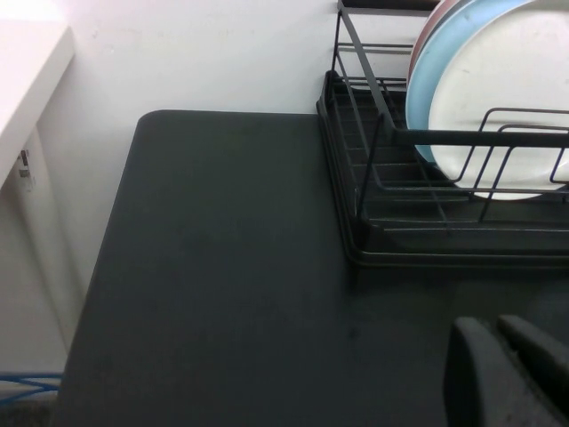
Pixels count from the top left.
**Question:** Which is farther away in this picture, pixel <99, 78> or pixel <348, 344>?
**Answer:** pixel <99, 78>

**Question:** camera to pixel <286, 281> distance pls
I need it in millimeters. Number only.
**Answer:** 454

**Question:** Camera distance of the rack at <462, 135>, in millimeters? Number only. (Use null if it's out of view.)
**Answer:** 411

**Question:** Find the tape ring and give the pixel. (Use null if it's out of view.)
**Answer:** null

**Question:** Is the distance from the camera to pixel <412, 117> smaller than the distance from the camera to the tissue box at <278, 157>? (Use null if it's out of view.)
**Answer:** null

